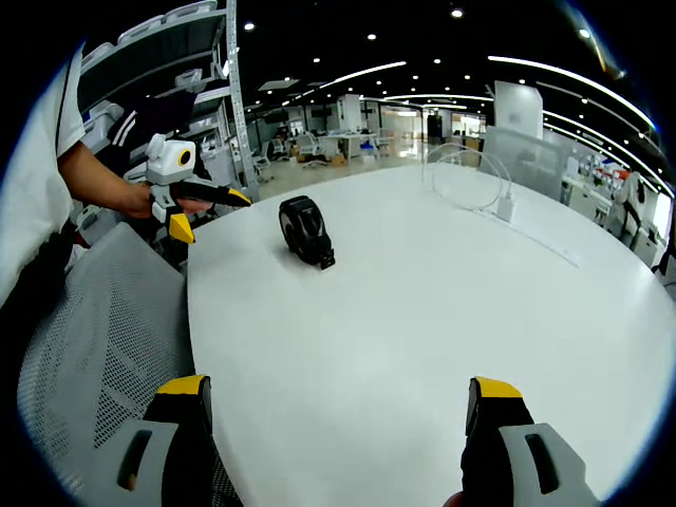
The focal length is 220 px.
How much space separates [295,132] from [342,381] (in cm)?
627.1

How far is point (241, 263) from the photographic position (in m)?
0.335

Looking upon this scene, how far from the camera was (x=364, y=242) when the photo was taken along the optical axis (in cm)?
34.7

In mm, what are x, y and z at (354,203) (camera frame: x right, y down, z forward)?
(28, -148, 491)

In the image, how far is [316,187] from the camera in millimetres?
632

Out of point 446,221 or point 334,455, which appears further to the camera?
point 446,221

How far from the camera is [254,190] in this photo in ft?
3.422

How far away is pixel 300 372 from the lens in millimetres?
180

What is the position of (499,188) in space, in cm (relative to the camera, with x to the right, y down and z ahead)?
(51.9, -26.6, 57.0)

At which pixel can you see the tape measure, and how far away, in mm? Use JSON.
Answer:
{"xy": [307, 231], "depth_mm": 294}

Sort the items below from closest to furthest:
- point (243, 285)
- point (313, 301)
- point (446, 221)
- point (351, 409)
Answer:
point (351, 409), point (313, 301), point (243, 285), point (446, 221)

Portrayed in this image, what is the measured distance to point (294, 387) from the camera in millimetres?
168

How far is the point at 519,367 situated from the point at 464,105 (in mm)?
6876

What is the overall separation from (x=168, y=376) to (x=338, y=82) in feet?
21.935

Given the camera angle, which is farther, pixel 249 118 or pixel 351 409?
pixel 249 118

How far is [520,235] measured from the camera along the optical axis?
0.334 metres

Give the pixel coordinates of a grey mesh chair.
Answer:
(96, 338)

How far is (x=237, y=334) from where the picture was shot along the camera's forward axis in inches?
8.63

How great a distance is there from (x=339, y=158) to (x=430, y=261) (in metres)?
4.654
